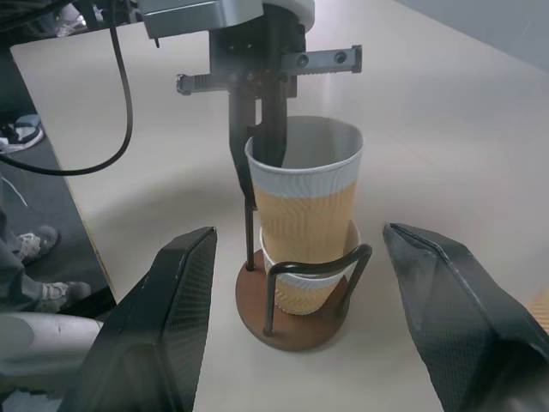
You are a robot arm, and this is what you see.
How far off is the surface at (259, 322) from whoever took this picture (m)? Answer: I'd say 0.288 m.
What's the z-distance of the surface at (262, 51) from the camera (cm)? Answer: Close to 17.1 cm.
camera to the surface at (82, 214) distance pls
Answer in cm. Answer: Depth: 36.1 cm.
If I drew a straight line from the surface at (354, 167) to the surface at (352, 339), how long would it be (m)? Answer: Around 0.169 m, point to point.
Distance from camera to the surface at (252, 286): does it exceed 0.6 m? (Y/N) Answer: N
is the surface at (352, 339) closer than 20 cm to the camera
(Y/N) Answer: N
